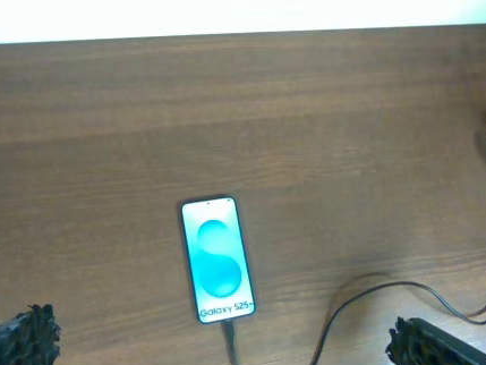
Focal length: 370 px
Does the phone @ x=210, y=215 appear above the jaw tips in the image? Yes.
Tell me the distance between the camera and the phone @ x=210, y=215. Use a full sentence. The distance from the camera to the phone is 49.7 cm.
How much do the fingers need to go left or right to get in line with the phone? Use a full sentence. Centering the tool tip on the phone calls for a sideways translation of 2.9 cm to the left.
